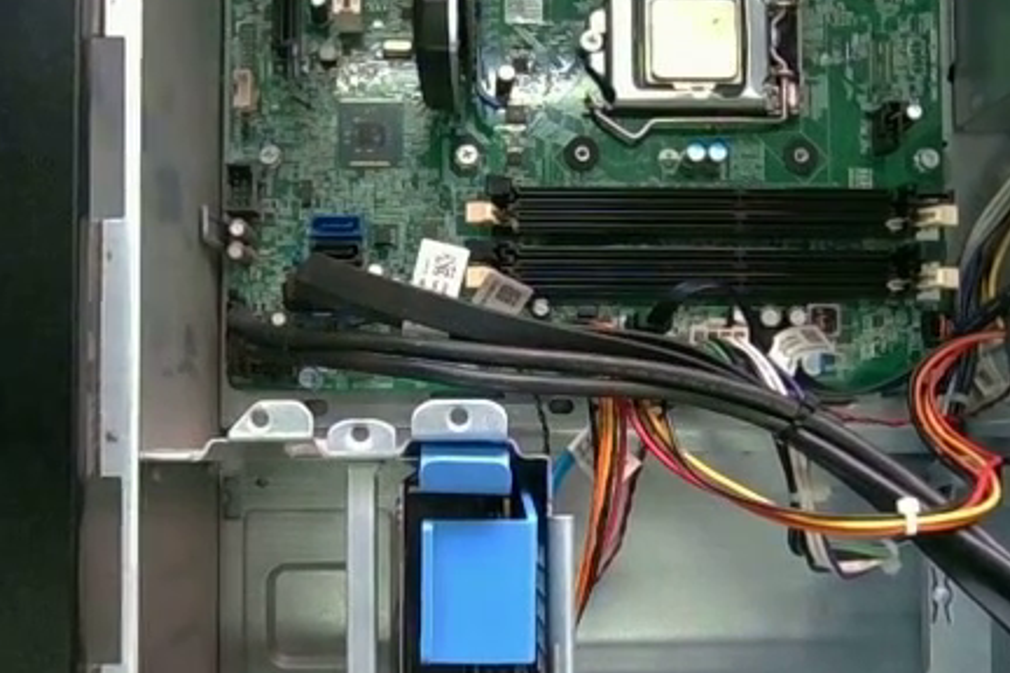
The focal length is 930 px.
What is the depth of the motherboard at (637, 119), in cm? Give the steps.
Physical size ≈ 24.6 cm
Edge pixels: (225, 119), (945, 119)
Size in pixels = 945 - 225 = 720 px
Depth = focal length × physical size / size in pixels = 930 × 24.6 / 720 = 31.8 cm
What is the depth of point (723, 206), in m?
0.306
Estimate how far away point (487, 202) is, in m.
0.309
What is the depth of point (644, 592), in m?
0.323
